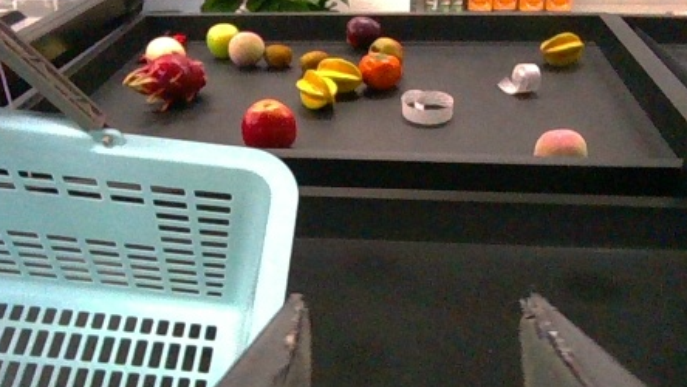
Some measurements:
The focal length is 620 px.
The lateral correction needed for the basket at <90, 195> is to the left.
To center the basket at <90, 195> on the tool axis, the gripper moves 0.188 m left and 0.156 m down.
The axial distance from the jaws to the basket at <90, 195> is 0.280 m.
